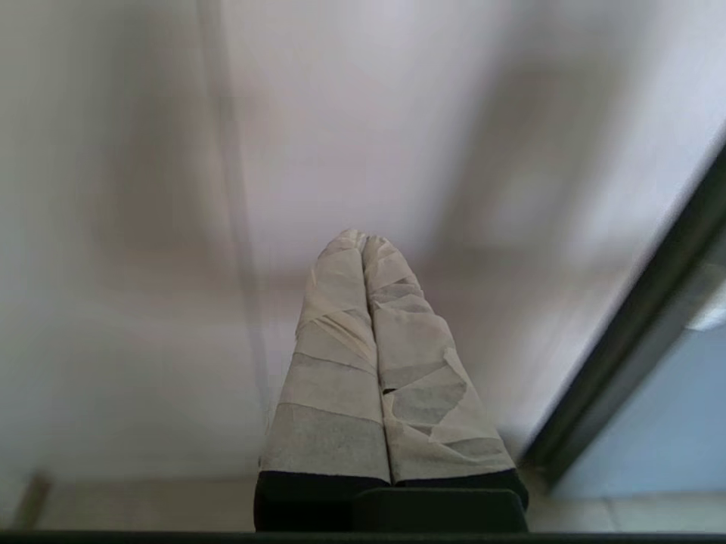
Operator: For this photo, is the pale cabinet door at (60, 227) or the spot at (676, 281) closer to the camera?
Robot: the pale cabinet door at (60, 227)
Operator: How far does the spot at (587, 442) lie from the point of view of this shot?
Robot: 908 mm
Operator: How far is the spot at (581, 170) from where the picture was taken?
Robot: 571 mm
